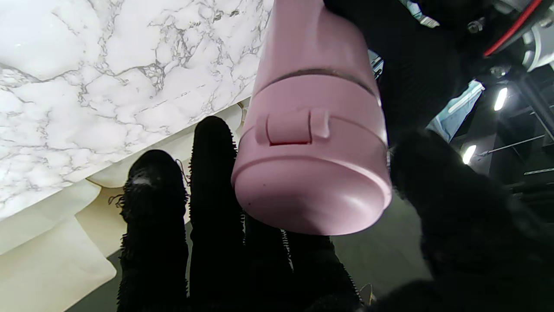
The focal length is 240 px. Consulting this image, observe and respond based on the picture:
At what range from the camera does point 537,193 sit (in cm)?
269.0

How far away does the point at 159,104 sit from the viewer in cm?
35.3

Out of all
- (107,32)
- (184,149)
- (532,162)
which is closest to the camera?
(107,32)

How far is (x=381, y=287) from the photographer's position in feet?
2.569

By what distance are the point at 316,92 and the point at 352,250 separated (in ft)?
2.788

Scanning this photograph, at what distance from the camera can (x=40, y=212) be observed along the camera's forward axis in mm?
438

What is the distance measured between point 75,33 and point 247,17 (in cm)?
19.7

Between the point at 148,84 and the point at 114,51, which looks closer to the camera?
the point at 114,51

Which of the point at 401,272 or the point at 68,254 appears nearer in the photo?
the point at 68,254

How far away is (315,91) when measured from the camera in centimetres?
8.2

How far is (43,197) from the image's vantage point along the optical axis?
1.171 feet

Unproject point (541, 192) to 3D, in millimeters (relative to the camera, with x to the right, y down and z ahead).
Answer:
(3121, 384, 2659)

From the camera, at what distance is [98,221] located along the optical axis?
49.9 cm

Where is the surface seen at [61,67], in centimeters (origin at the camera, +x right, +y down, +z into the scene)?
(-17.5, -7.7, 19.5)

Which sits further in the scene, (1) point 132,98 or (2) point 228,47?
(2) point 228,47

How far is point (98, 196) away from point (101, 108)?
1.088 feet

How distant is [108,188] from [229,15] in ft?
1.534

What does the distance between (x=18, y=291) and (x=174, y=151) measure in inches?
15.01

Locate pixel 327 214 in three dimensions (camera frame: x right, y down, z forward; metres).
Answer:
(0.019, 0.019, 0.079)

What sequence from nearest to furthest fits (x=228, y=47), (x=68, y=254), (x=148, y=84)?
(x=148, y=84), (x=228, y=47), (x=68, y=254)

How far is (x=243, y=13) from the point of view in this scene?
0.963 feet

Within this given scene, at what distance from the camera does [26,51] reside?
16.5 centimetres

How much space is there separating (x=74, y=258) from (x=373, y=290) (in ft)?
2.671
